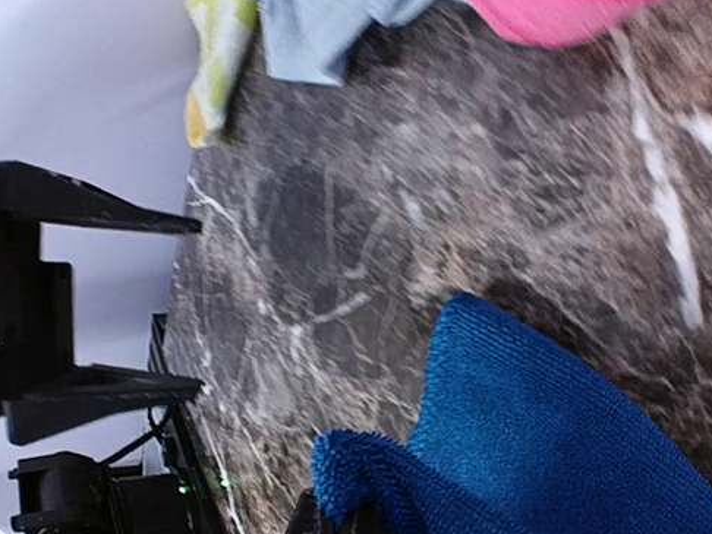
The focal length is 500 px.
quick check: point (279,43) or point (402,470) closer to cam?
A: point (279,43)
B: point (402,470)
B
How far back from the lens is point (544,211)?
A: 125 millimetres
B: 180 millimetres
A
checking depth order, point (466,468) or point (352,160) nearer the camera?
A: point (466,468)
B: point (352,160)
A
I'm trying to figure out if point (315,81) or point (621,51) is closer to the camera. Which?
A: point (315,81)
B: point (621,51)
B
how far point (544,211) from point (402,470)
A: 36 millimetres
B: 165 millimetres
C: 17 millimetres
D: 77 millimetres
D
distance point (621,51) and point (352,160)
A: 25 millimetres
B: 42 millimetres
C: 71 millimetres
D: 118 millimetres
D
